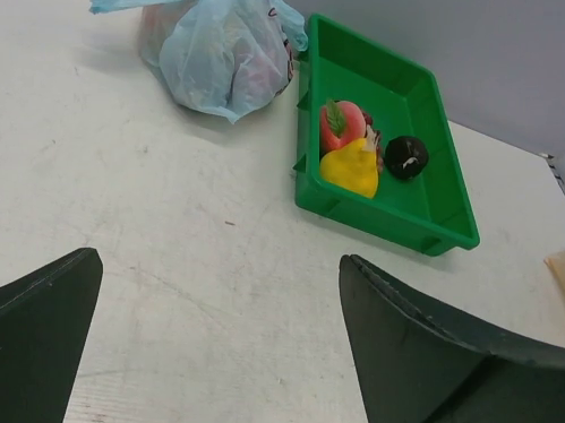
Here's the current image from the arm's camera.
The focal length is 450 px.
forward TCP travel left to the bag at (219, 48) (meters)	0.38
